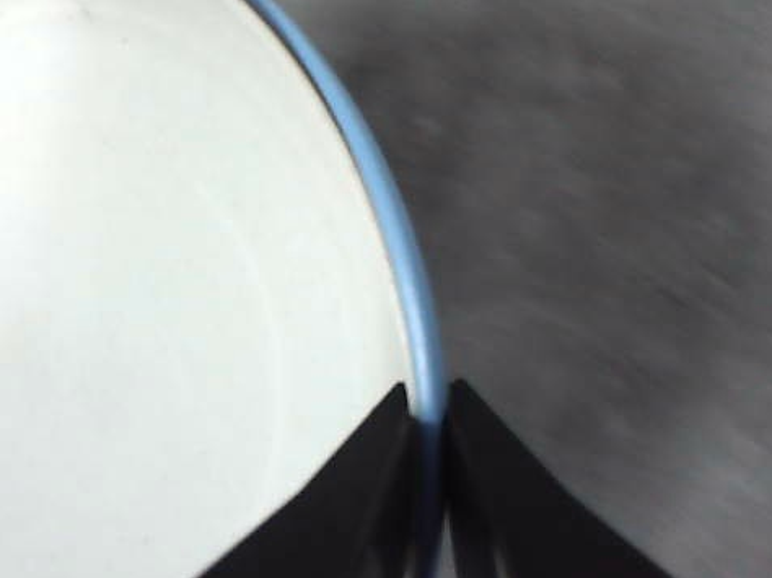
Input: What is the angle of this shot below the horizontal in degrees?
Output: 63
